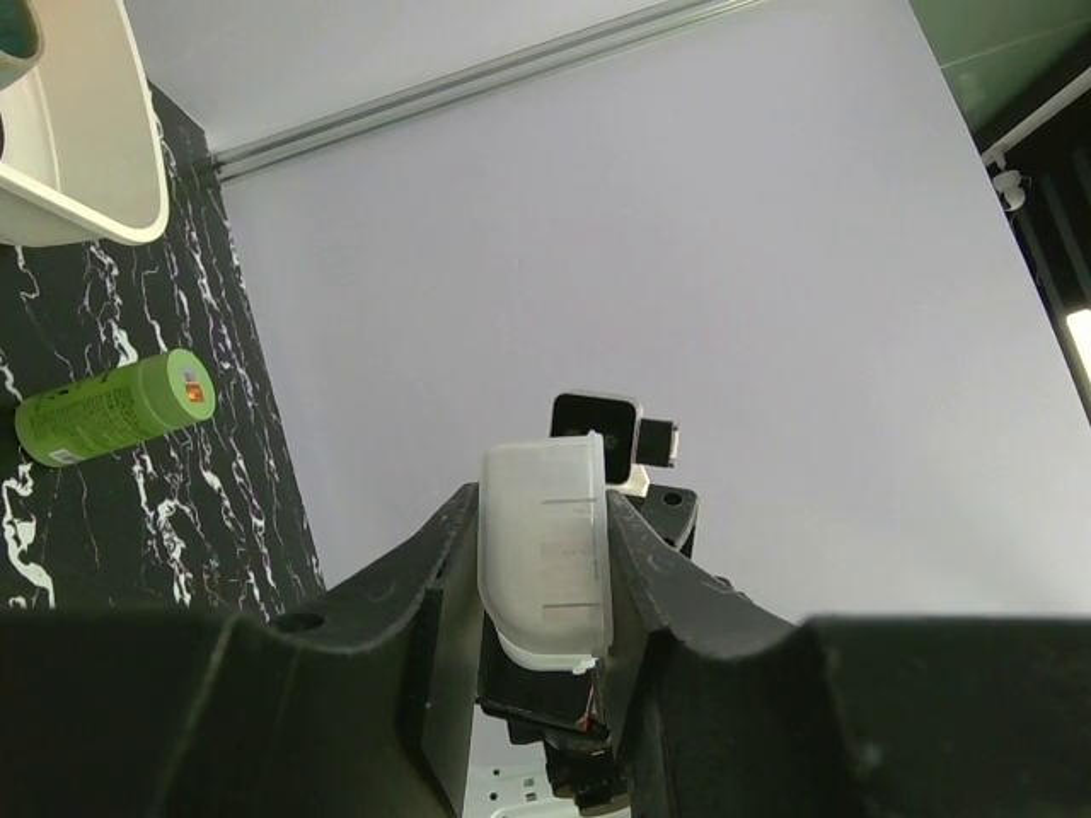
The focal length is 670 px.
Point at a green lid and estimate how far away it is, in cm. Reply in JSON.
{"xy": [176, 382], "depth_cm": 41.6}
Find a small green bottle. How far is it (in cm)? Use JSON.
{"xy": [145, 399], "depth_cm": 41.0}
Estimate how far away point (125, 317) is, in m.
0.56
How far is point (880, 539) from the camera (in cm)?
81.0
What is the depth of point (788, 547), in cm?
81.6
